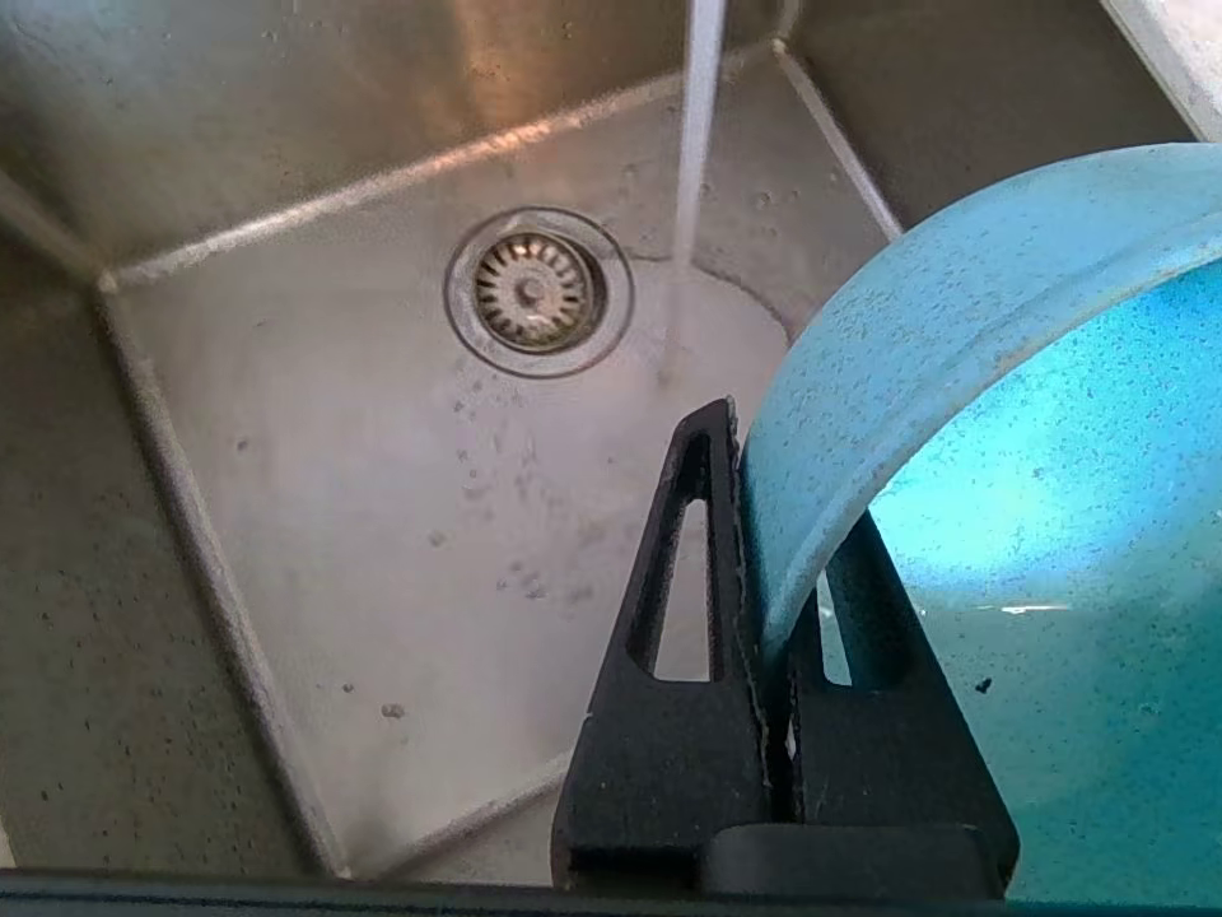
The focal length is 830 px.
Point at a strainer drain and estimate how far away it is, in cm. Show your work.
Location: (537, 282)
Opposite edges: (446, 292), (630, 292)
Size in the image = 630 − 446 = 184 px
True size ≈ 11.6 cm
Depth = focal length × true size / size in the image = 830 × 11.6 / 184 = 52.3 cm
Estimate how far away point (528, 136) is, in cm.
54.7
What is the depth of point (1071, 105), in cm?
38.7
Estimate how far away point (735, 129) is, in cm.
55.9
